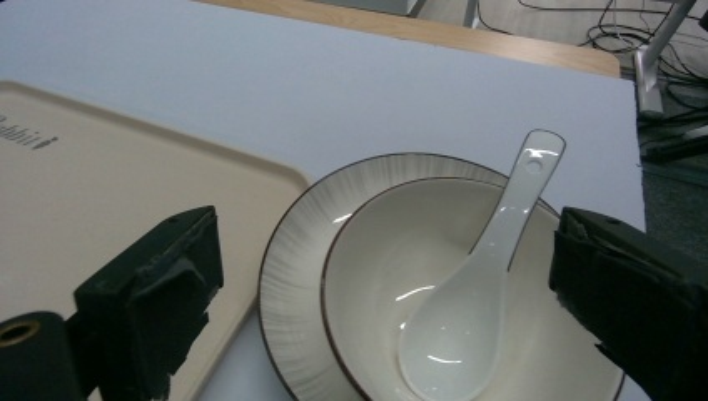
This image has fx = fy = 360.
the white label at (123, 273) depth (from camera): no white label in view
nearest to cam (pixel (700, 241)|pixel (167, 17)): pixel (167, 17)
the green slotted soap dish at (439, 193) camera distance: not in frame
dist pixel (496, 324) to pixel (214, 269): 12.9 centimetres
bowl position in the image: (368, 243)
